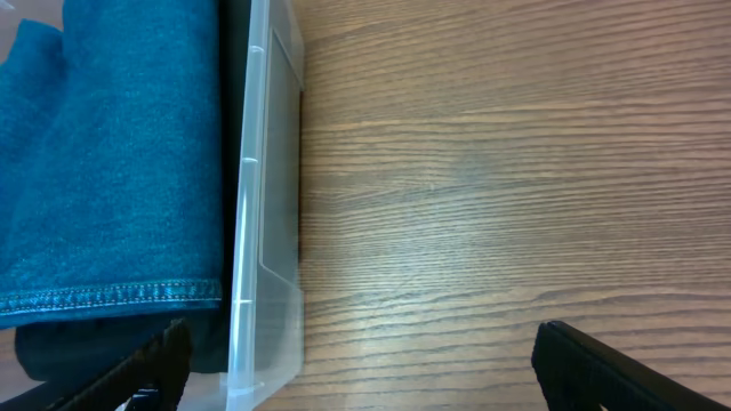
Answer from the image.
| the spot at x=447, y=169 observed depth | 13 in. |
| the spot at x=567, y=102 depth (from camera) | 13 in. |
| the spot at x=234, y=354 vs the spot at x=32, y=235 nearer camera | The spot at x=234, y=354. |
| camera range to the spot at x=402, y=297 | 12 in. |
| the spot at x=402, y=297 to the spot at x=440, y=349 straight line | 2 in. |
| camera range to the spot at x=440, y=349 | 11 in. |
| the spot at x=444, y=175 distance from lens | 13 in. |
